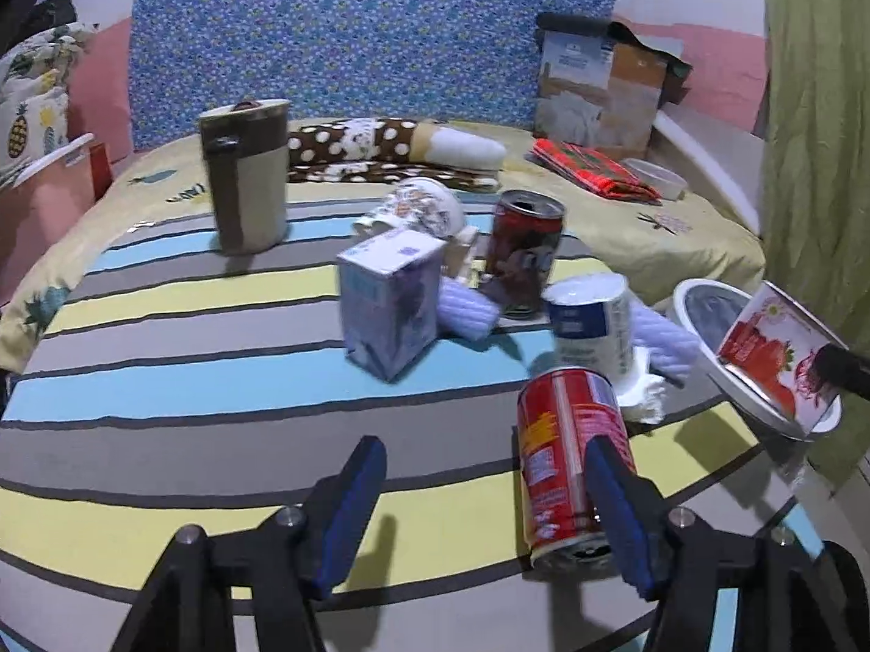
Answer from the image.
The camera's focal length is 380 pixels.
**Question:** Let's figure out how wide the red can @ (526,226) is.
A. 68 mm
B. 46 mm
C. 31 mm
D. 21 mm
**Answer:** B

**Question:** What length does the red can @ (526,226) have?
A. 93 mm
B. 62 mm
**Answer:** A

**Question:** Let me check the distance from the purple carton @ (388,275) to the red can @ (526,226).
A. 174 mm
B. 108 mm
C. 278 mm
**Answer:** B

